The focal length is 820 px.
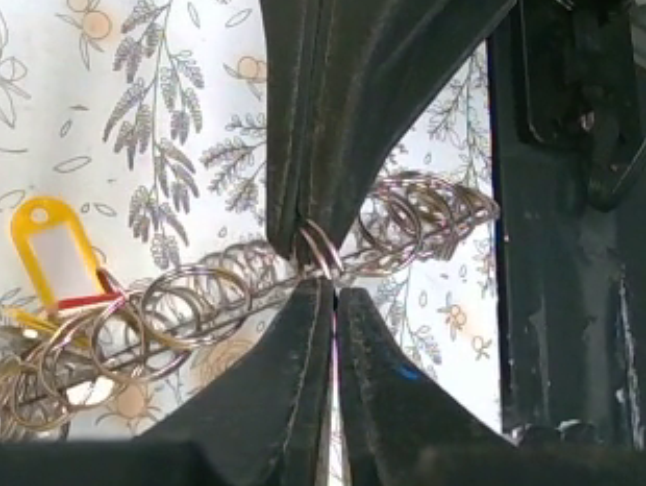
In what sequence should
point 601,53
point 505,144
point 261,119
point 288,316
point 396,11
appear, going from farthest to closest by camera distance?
point 601,53
point 505,144
point 261,119
point 396,11
point 288,316

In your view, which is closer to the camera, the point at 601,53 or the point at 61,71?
the point at 61,71

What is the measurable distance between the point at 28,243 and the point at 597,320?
0.24 m

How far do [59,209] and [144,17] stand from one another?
0.08m

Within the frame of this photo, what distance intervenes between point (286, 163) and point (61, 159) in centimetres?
16.3

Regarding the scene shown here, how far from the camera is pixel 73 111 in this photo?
0.29m

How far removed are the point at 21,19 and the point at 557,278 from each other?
0.804 feet

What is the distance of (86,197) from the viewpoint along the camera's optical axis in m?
0.29

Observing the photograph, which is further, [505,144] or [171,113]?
[505,144]

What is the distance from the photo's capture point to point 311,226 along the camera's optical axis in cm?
15.4

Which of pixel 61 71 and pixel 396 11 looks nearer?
pixel 396 11

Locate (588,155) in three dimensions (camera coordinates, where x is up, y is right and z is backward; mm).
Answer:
(41, 125, -381)

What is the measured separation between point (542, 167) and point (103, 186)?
0.651 feet

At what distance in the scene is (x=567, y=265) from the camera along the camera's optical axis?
368 mm

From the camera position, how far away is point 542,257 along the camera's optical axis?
364 millimetres

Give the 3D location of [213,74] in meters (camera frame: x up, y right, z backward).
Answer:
(0.066, -0.043, -0.318)

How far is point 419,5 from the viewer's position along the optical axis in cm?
15.0

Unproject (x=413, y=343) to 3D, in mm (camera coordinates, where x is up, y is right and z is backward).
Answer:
(-39, 36, -327)

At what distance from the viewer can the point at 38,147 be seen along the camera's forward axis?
0.29 m

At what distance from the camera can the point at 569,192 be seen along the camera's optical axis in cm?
37.8

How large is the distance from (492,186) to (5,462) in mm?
340

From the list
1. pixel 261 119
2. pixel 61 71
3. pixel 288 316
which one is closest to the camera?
pixel 288 316

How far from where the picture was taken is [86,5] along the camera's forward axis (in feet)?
1.00
